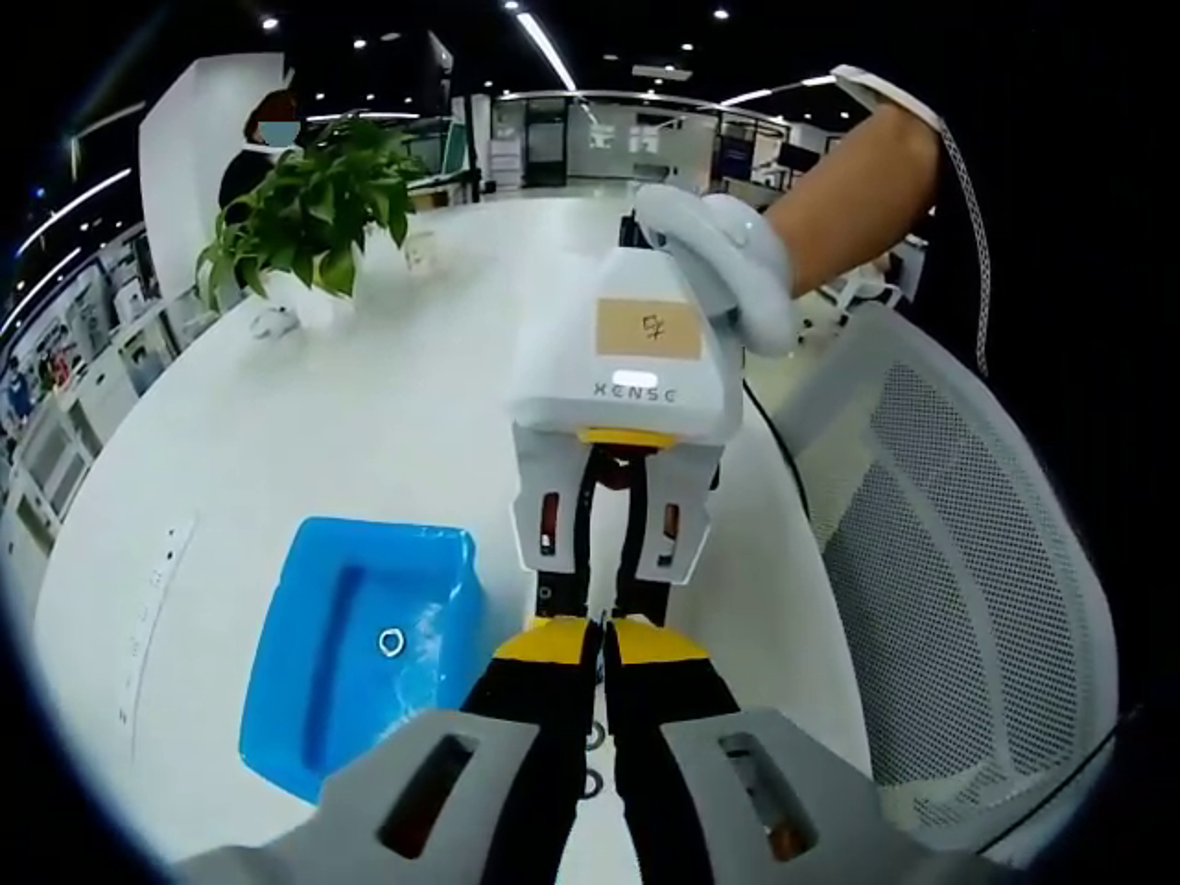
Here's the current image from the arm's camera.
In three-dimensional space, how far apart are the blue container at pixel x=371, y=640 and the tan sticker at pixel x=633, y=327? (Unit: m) 0.23 meters
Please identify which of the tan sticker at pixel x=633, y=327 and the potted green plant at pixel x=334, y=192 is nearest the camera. The tan sticker
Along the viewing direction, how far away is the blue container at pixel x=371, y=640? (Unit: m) 0.19 meters
